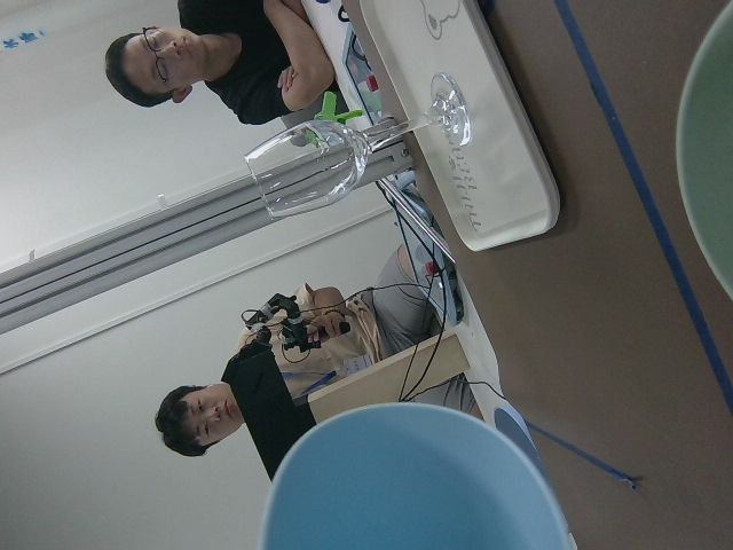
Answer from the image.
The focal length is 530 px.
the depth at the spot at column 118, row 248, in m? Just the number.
0.63
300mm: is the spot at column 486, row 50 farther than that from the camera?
yes
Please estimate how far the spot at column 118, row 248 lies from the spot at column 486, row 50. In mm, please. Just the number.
471
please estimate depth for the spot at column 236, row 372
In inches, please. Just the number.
49
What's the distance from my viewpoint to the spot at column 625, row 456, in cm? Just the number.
46
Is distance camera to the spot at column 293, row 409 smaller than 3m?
yes
